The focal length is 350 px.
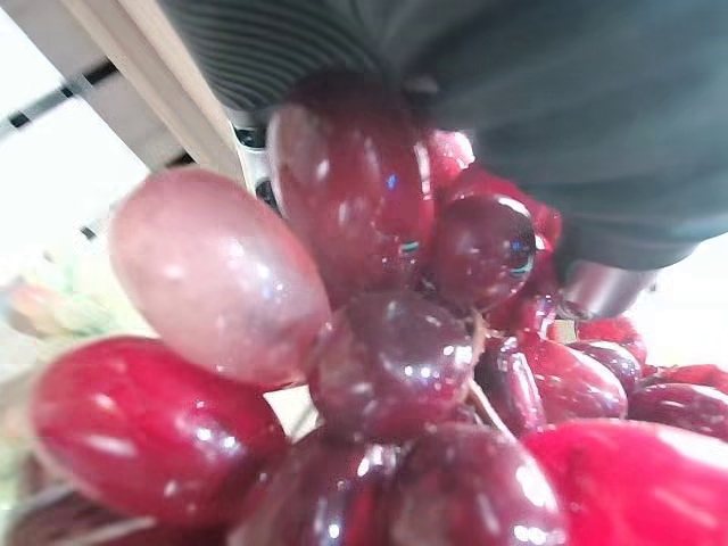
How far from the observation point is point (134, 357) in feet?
0.230

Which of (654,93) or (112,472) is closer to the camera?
(654,93)

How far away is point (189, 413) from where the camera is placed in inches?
2.64

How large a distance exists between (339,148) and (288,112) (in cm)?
1.4

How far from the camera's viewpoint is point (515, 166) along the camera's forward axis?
0.070 metres

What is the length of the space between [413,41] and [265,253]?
1.67 inches

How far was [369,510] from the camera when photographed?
62 millimetres

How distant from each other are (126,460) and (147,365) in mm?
18

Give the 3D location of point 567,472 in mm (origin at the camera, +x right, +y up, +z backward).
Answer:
(35, -32, -63)

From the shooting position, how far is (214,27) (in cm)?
6.5

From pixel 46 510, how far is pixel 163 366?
0.068 m

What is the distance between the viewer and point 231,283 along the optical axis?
6.4cm

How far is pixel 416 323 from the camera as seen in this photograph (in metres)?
0.068

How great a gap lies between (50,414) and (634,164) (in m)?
0.113

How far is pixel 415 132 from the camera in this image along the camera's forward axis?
2.89 inches

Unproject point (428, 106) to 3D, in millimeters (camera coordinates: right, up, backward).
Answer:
(10, 35, -66)

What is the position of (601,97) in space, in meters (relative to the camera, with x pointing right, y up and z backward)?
(0.035, 0.030, -0.054)

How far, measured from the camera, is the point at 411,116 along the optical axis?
7.2cm

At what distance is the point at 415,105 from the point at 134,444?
0.081 meters
